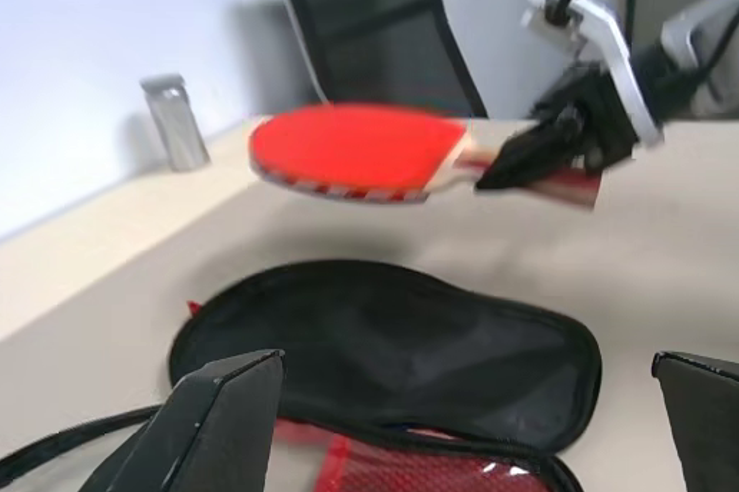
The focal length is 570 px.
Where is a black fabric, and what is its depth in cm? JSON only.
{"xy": [388, 346], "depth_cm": 35.7}
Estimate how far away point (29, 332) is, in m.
0.44
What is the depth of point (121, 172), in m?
0.75
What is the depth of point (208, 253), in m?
0.52
